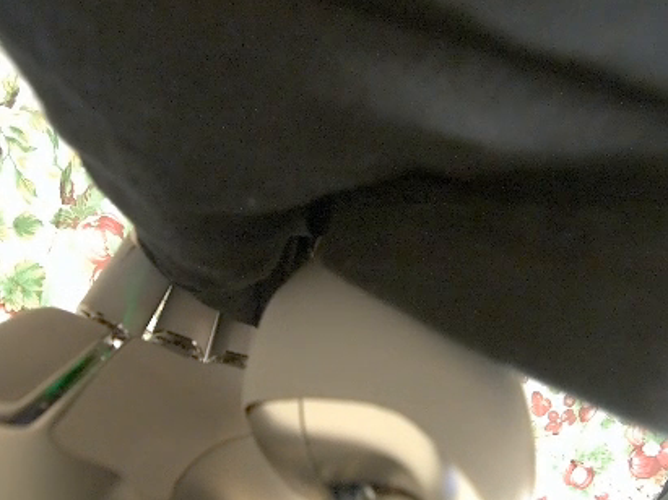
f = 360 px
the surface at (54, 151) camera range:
415 millimeters
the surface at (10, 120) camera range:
398 millimeters
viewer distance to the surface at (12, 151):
401 millimeters
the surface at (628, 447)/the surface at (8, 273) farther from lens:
the surface at (628, 447)
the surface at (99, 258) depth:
452 millimeters
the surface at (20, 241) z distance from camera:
407 millimeters
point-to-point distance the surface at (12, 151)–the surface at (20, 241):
102 millimeters
